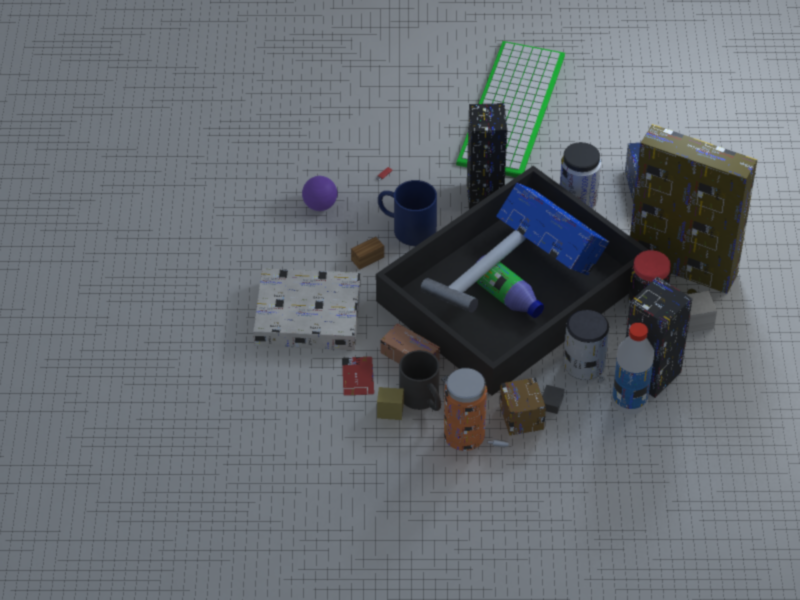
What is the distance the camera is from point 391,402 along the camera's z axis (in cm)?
369.6

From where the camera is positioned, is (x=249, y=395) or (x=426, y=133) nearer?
(x=249, y=395)

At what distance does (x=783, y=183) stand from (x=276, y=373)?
105.6cm

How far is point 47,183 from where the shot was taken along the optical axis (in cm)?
410.8

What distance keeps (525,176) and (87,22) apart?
101.8 centimetres

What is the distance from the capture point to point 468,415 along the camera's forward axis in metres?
3.605

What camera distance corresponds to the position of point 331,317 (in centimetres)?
383.1

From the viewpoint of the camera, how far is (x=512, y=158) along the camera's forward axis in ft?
13.548

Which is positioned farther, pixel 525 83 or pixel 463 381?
pixel 525 83

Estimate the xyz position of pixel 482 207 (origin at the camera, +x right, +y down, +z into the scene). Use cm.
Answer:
(15.2, -17.0, 396.5)

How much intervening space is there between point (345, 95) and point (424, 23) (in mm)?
265

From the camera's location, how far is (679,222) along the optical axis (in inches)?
151.40

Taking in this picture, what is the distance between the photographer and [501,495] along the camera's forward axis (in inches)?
142.66

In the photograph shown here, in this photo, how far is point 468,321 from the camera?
3.873m

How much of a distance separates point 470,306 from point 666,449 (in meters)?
0.423

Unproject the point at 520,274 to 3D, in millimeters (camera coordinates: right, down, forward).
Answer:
(221, -47, 3948)

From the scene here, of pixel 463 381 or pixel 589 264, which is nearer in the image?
pixel 463 381
